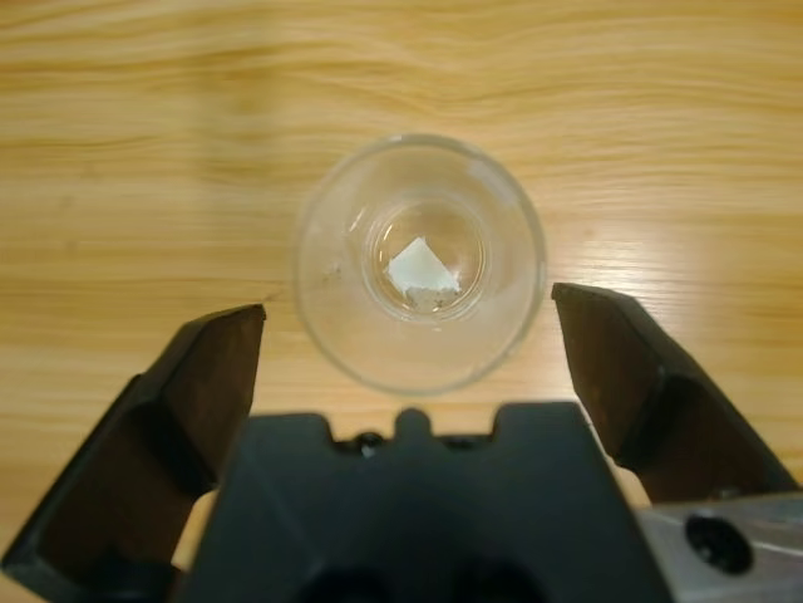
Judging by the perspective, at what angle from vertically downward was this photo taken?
13 degrees
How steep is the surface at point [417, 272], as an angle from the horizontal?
0 degrees
